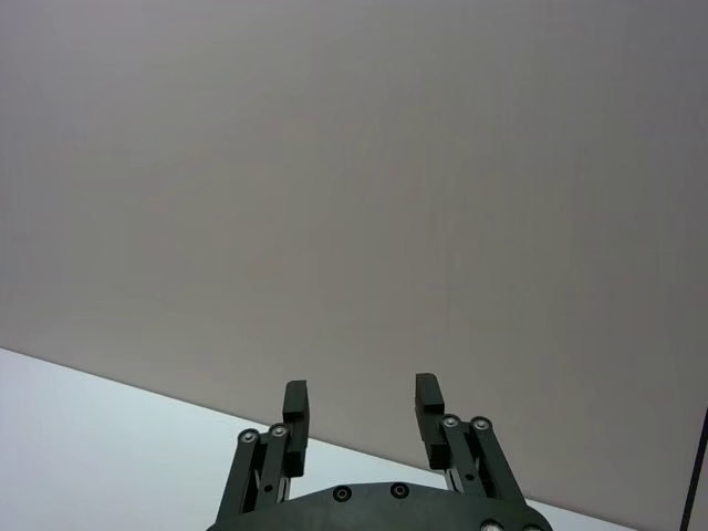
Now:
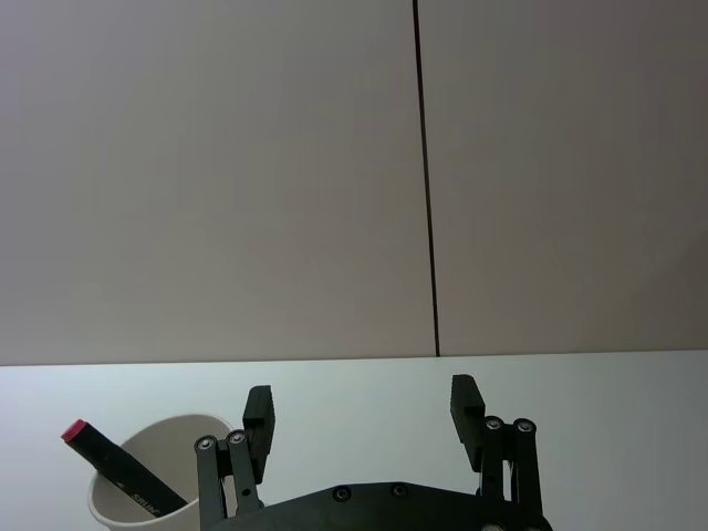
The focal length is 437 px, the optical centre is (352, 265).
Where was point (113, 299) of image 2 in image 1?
[244, 337]
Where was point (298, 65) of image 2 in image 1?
[573, 83]
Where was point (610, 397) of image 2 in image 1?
out of view
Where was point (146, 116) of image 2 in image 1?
[345, 129]
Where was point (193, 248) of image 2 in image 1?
[355, 299]
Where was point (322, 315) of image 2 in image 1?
[507, 428]
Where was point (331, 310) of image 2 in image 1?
[522, 424]
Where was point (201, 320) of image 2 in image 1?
[340, 390]
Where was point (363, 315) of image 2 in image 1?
[570, 445]
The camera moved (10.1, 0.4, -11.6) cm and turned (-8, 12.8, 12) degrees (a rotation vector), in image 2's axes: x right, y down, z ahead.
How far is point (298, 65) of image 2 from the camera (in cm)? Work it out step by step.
Same point in image 1: (573, 83)
Lens distortion: small
Without the rotation = (573, 83) rotated by (8, -12.8, -12) degrees = (426, -9)
Parallax in x = 426 - 298 = 128 px
Pixels from centre = 426 - 352 = 74 px
Depth = (focal length × move right - pixels from centre × move ahead) / parallax = (437 × 10.1 - 74 × (-11.6)) / 128 = (4413.7 - (-858.4)) / 128 = 5272.1 / 128 = 41.2 cm
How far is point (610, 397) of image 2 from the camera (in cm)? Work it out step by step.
Same point in image 1: out of view, so can't triangulate
Estimated depth ≈ 42.8 cm
